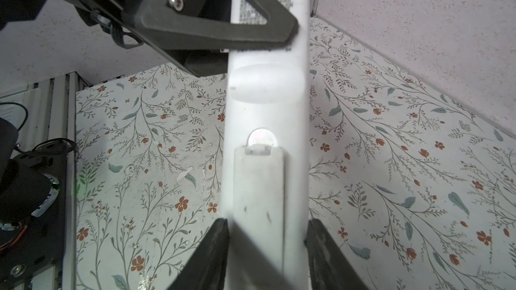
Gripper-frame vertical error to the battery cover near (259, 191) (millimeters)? 17 up
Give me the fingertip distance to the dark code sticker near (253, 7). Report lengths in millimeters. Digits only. 112
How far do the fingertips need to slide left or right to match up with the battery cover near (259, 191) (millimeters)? 3 left
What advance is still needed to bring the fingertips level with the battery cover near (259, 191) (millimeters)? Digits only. 7
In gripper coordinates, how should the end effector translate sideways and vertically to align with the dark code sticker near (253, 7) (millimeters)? 7 left; 91 up
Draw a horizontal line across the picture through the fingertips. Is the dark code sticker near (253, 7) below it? no
